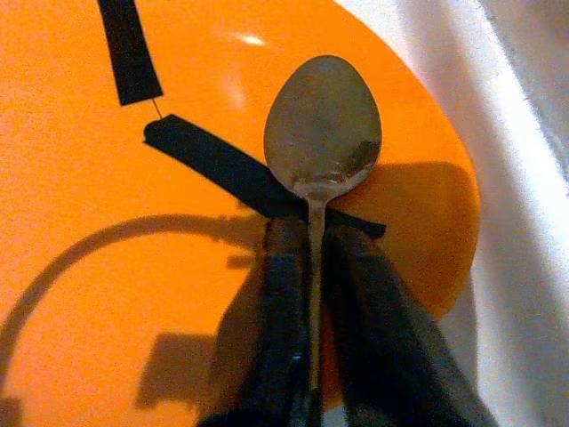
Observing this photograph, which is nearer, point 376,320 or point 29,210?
point 376,320

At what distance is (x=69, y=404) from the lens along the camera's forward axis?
8.8 centimetres

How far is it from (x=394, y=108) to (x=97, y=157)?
103 millimetres

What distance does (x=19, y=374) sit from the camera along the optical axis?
3.56 inches

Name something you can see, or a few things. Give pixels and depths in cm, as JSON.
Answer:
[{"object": "metal spoon", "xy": [322, 124], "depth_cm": 12.0}]

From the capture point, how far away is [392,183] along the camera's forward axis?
12.0cm

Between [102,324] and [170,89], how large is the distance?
8.5 centimetres

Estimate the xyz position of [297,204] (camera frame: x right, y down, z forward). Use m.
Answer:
(0.004, -0.002, 0.121)

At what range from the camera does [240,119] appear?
13.0 centimetres

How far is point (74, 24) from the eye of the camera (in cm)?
14.0

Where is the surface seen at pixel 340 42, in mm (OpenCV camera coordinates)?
(21, -63, 135)

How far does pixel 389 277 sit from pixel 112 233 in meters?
0.08

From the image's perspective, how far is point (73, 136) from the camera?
123 mm

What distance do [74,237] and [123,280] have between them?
0.82 inches

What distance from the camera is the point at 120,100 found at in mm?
133

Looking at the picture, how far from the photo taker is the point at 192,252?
111 mm

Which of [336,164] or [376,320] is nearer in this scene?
[376,320]

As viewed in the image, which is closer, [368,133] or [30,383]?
[30,383]
